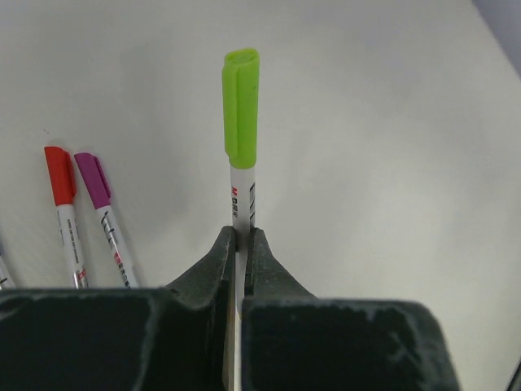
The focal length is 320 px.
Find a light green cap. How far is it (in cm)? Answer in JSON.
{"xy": [241, 63], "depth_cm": 9.5}
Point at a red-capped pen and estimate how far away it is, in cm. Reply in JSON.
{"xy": [60, 167], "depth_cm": 21.7}
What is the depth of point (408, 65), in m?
0.372
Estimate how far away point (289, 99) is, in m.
0.303
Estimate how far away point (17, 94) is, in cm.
22.1
